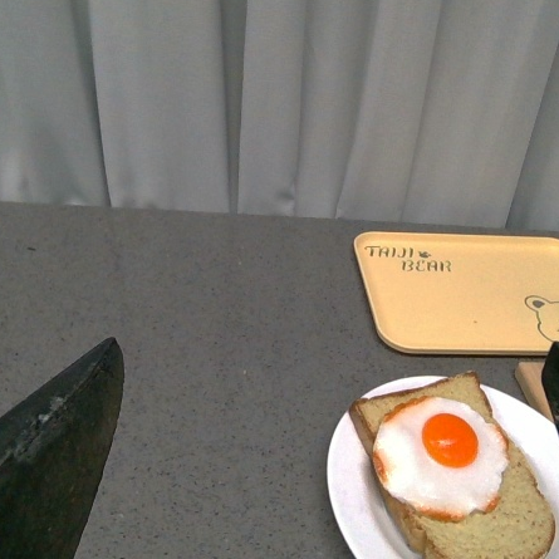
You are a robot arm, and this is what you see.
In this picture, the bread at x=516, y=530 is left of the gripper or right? right
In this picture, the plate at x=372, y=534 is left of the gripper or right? right
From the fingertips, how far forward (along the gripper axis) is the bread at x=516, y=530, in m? 0.114 m
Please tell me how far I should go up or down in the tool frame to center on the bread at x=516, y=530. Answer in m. 0.238 m down
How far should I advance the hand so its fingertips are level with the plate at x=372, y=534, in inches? 4.6 in
